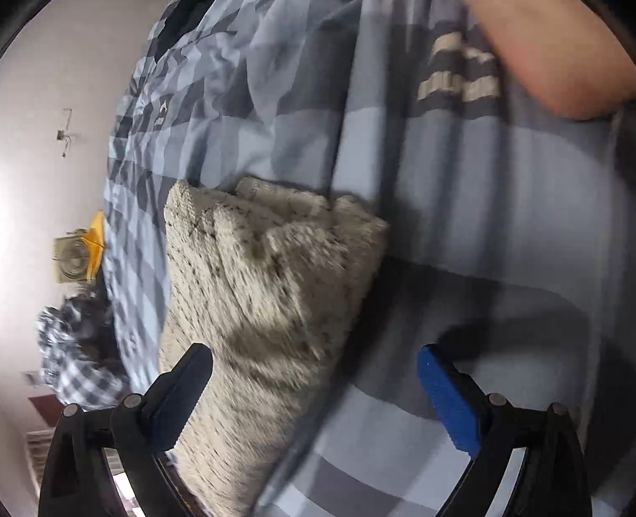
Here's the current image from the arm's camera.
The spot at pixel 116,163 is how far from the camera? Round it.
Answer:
About 57 centimetres
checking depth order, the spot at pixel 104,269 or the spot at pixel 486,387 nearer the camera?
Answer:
The spot at pixel 486,387
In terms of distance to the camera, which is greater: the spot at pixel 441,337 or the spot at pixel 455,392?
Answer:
The spot at pixel 441,337
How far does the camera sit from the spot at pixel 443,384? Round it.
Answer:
About 7 centimetres
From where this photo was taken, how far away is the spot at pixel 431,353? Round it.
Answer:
About 9 centimetres
